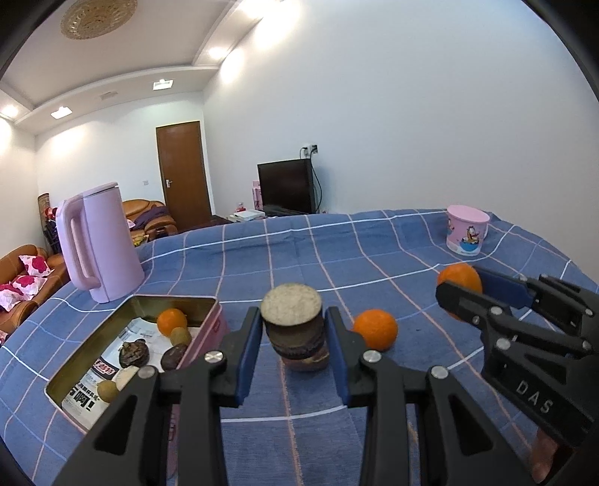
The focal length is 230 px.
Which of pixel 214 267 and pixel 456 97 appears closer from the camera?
pixel 214 267

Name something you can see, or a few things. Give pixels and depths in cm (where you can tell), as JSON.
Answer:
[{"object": "purple passion fruit", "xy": [306, 360]}, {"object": "open pink tin", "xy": [209, 303]}, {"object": "tall pink kettle", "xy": [99, 246], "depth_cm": 30.2}]

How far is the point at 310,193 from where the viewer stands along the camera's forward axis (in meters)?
1.673

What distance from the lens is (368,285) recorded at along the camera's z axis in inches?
12.79

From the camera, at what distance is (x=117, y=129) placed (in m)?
2.693

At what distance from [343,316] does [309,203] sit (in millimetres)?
1532

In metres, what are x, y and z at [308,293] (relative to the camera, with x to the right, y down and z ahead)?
(0.008, 0.020, 0.120)

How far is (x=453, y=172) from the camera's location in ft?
2.874

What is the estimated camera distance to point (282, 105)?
5.792ft

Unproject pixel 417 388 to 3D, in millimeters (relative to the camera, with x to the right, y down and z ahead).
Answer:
(44, 47, 61)

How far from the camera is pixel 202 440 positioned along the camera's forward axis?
0.040m

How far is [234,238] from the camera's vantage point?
1.479 ft

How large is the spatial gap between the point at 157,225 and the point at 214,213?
1595mm

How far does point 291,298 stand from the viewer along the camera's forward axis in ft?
0.386

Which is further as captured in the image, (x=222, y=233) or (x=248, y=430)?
(x=222, y=233)

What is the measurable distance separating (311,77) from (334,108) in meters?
0.389

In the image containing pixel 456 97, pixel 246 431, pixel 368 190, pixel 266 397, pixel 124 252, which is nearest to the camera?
pixel 246 431

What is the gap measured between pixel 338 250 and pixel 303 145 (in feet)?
5.224
